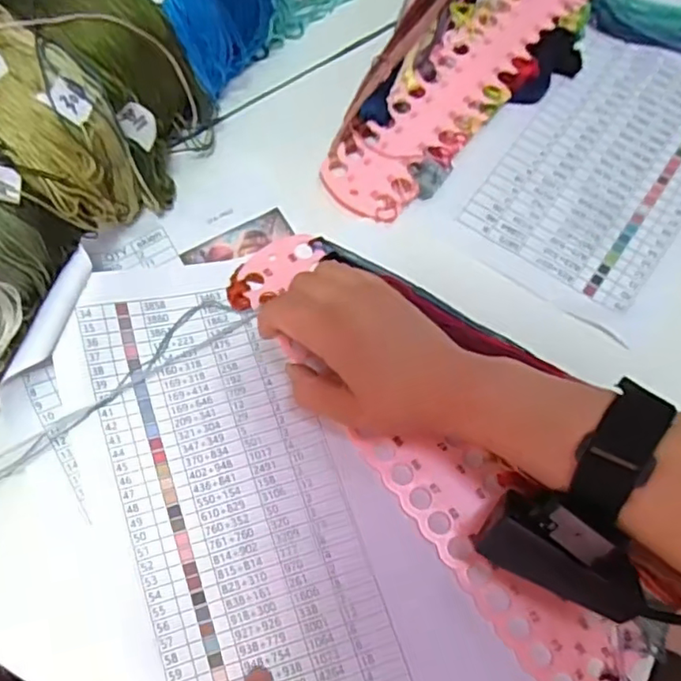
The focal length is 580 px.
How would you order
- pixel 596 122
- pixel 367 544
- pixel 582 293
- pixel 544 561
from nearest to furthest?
pixel 544 561, pixel 367 544, pixel 582 293, pixel 596 122

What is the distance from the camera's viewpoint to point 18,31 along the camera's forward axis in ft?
0.943

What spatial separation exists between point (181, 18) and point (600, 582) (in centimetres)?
35.1

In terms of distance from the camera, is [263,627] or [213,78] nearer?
[263,627]

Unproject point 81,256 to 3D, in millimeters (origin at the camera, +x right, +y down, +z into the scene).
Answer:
(-138, -43, 306)

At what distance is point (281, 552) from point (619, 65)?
0.391 meters

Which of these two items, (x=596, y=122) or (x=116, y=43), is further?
(x=596, y=122)

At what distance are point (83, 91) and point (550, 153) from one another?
283mm

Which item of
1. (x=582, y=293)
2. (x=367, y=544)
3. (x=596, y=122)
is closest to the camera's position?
(x=367, y=544)

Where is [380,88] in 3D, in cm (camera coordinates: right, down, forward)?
(2.3, -15.6, 39.9)

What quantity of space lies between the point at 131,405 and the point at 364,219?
17.9 cm

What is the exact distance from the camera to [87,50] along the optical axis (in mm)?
297

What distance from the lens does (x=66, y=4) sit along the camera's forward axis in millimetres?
297

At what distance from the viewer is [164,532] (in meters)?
0.287

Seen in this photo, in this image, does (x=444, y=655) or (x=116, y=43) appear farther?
(x=116, y=43)

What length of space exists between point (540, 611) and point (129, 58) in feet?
1.146

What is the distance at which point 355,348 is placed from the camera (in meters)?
0.288

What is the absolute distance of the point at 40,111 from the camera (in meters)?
0.284

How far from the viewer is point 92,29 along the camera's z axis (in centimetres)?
29.9

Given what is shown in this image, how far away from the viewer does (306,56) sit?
42.8 centimetres

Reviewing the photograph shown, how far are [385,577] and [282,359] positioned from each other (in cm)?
13.3

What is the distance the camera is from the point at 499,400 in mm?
292

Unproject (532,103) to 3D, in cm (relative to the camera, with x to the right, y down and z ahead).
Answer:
(12.2, -15.0, 42.0)
